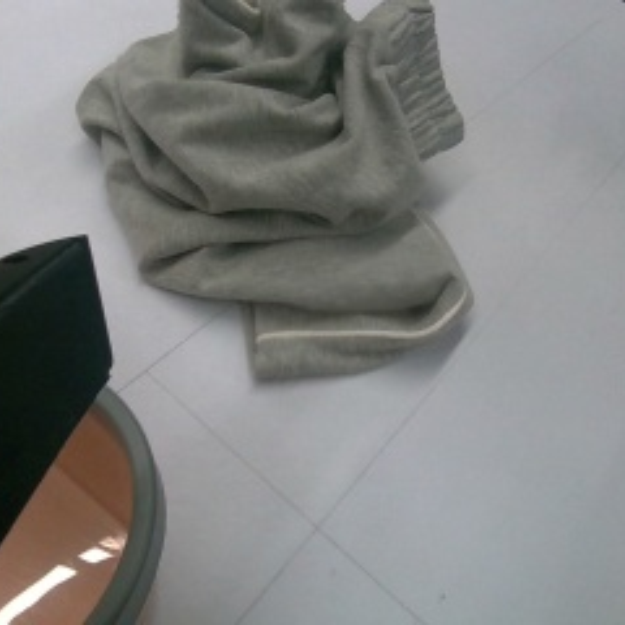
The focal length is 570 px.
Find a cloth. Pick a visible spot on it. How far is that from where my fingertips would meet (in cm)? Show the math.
Where the fingertips would meet: pixel (371, 288), depth ≈ 10.8 cm
Cloth: pixel (266, 118), depth ≈ 23.0 cm
Ahead = object depth - fingertip depth = 23.0 - 10.8 = 12.2 cm
Right of the fingertips ≈ -3.7 cm
Down from the fingertips ≈ -7.4 cm
Total distance = √(ahead² + right² + down²) = √(12.2² + (-3.7)² + (-7.4)²) = 14.7 cm
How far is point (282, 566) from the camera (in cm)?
19.3
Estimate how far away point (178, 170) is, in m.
0.248
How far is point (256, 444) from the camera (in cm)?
21.8
